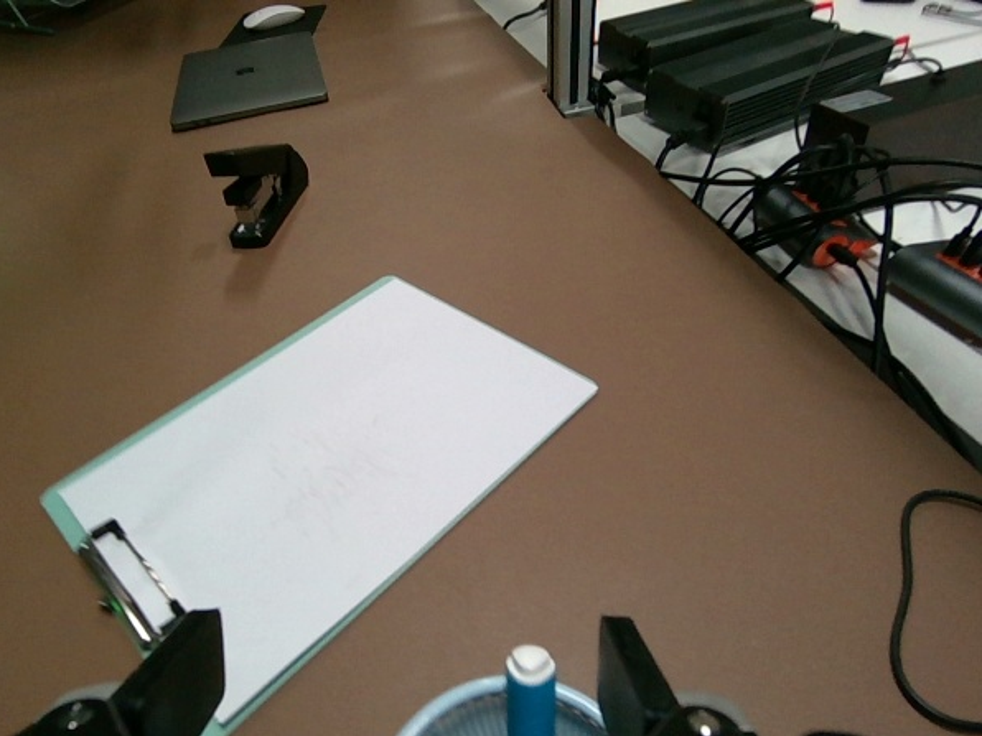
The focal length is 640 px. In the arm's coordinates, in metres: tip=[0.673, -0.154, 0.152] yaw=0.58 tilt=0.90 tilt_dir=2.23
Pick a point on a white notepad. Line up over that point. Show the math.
White notepad: at (280, 498)
Where the gripper would land: (445, 712)
Offset right in the image: about -0.113 m
Offset up in the image: about 0.161 m
Image right, in the arm's axes = (cos(yaw), sin(yaw)) = (cos(0.58), sin(0.58)) = (0.836, 0.548)
Image up, in the arm's axes = (-sin(yaw), cos(yaw)) = (-0.548, 0.836)
Move = offset right * image right + offset up * image up = -0.113 * (0.836, 0.548) + 0.161 * (-0.548, 0.836) = (-0.183, 0.073) m
Target = tip + move = (0.673, -0.154) + (-0.183, 0.073) = (0.490, -0.081) m
Distance to move = sqrt((-0.183)^2 + 0.073^2) = 0.197 m
Already lined up (within 0.02 m)? 0.197 >= 0.02, so no
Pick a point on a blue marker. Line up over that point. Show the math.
Blue marker: at (529, 666)
Where the gripper would land: (445, 712)
Offset right in the image: about 0.029 m
Offset up in the image: about 0.004 m
Image right, in the arm's axes = (cos(yaw), sin(yaw)) = (cos(0.58), sin(0.58)) = (0.836, 0.548)
Image up, in the arm's axes = (-sin(yaw), cos(yaw)) = (-0.548, 0.836)
Move = offset right * image right + offset up * image up = 0.029 * (0.836, 0.548) + 0.004 * (-0.548, 0.836) = (0.022, 0.019) m
Target = tip + move = (0.673, -0.154) + (0.022, 0.019) = (0.695, -0.135) m
Distance to move = sqrt(0.022^2 + 0.019^2) = 0.029 m
Already lined up (within 0.02 m)? 0.029 >= 0.02, so no
